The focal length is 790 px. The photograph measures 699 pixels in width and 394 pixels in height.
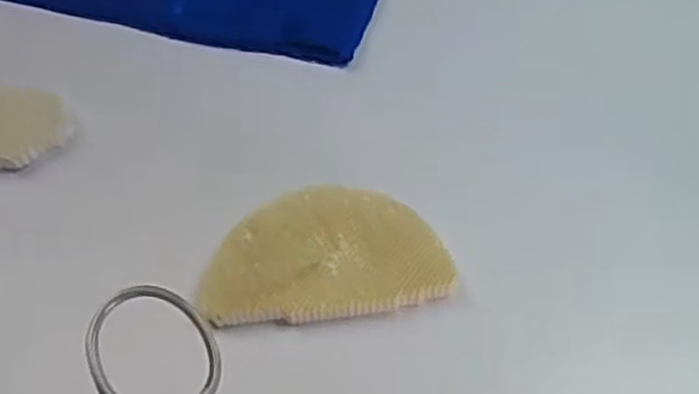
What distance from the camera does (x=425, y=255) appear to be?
0.821ft

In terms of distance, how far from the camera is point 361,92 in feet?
1.371

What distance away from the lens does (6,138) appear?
28.0 cm

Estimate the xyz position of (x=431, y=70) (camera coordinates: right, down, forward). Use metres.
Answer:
(0.044, -0.068, 0.417)

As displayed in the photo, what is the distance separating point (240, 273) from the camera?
0.807 feet

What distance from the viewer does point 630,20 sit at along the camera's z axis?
40.0 centimetres

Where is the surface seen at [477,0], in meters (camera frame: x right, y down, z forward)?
(0.067, -0.104, 0.407)

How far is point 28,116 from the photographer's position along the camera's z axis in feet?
0.927

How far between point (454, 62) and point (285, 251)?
20.4cm

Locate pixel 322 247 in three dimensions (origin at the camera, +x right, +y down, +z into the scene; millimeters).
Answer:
(-9, 15, 251)

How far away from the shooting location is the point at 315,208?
257 mm

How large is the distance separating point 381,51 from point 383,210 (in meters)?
0.174

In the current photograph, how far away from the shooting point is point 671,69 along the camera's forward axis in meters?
0.406

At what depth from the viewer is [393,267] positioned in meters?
0.248
